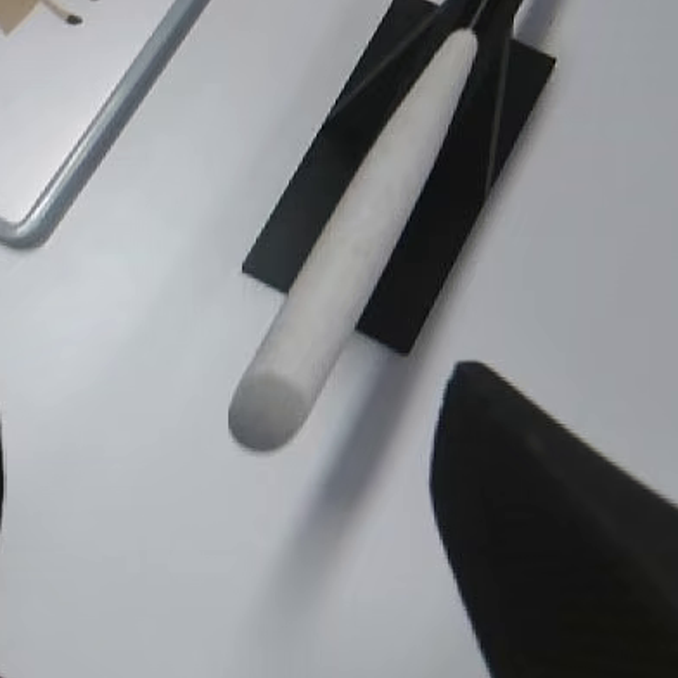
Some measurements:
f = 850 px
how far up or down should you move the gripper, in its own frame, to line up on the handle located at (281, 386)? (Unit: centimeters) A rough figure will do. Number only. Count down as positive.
4
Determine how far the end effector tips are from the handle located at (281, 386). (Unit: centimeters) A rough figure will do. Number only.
8
